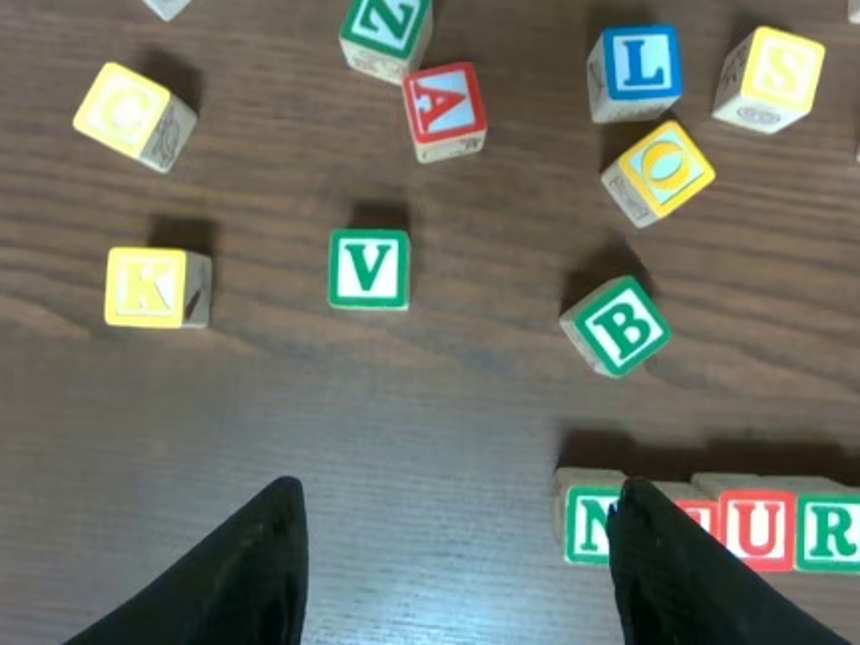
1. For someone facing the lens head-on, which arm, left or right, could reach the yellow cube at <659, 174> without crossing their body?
left
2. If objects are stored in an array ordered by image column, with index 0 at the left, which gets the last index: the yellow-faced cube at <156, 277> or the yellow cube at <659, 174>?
the yellow cube
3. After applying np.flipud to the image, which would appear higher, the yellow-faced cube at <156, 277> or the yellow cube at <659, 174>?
the yellow-faced cube
